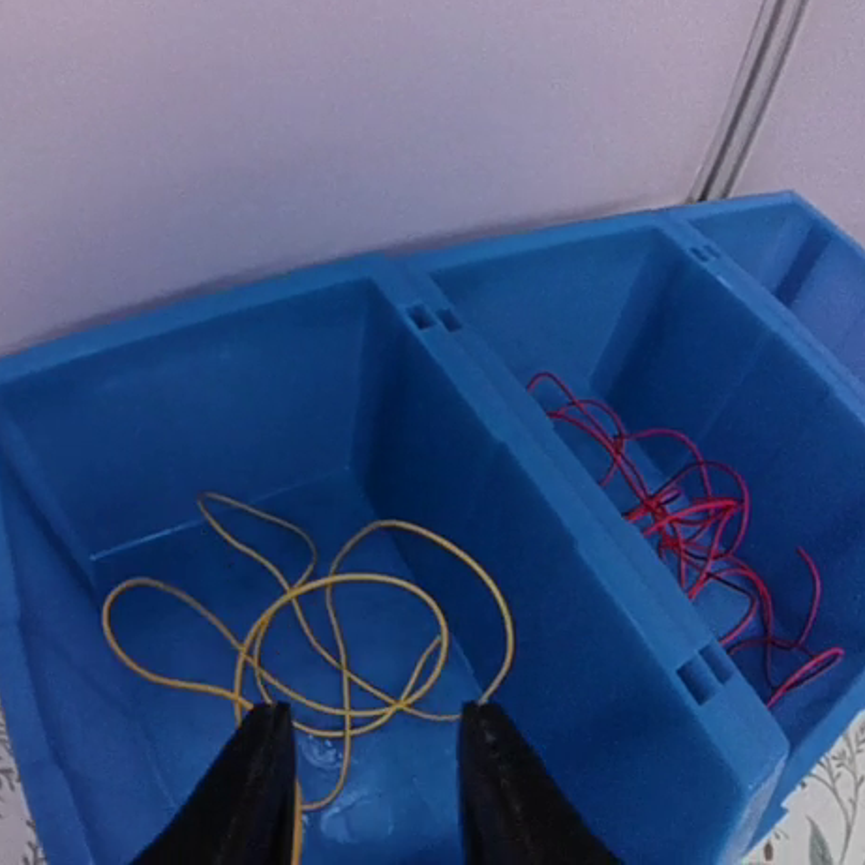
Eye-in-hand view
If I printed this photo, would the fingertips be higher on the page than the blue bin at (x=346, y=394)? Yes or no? No.
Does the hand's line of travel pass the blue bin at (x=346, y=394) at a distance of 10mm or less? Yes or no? no
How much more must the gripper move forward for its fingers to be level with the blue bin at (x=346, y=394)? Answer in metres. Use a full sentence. Projected onto the approach axis, the distance from the fingertips to the blue bin at (x=346, y=394) comes to 0.167m.
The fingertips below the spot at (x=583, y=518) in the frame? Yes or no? Yes.
